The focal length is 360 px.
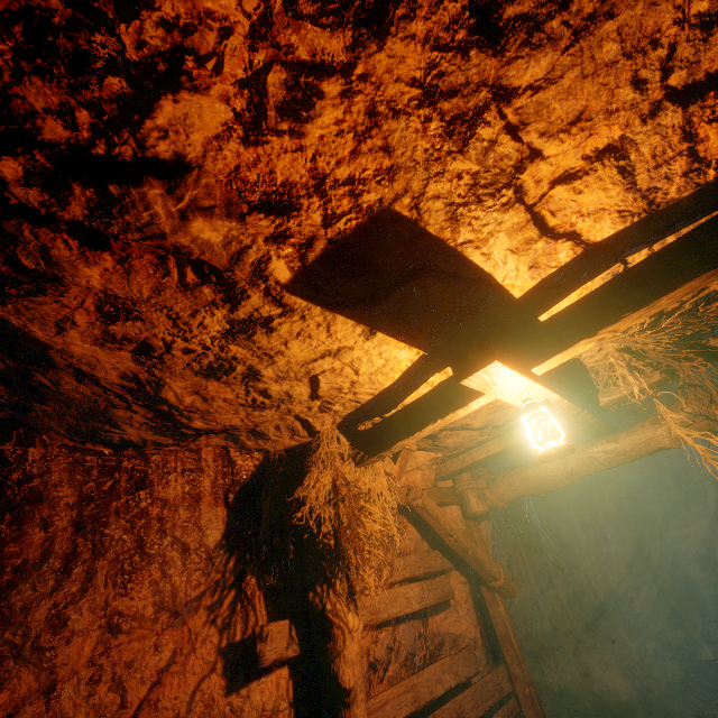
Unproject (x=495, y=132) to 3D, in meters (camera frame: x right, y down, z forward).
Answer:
(0.53, -0.87, 1.38)

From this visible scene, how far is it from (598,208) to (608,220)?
152 millimetres

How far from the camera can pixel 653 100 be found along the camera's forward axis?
154 centimetres

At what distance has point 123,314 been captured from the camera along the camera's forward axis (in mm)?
1724

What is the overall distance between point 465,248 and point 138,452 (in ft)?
9.26

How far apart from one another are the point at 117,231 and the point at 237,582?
113 inches

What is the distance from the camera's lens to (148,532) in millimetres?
2732

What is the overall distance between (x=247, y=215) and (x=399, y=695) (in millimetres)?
3999

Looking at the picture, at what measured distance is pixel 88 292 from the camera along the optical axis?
1550 millimetres

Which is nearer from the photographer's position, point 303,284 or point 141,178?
point 141,178

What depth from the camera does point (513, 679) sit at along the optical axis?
4.10 m

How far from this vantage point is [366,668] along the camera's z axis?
129 inches

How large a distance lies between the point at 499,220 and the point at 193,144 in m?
1.40

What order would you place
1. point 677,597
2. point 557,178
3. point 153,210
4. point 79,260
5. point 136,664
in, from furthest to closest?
point 677,597 → point 136,664 → point 557,178 → point 79,260 → point 153,210

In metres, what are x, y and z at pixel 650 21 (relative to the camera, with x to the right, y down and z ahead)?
(1.04, -1.20, 1.28)

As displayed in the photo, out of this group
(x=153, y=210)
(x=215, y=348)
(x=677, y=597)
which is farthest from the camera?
(x=677, y=597)

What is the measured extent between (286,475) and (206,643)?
1369 millimetres

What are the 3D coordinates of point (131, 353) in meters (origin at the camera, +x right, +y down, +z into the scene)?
(-1.27, -0.03, 2.01)

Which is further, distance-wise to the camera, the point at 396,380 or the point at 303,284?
the point at 396,380

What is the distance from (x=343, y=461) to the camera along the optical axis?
3.30 meters

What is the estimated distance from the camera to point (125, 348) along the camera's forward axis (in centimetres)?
195

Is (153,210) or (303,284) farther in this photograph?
(303,284)

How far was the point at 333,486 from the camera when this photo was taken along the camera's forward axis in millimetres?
3082
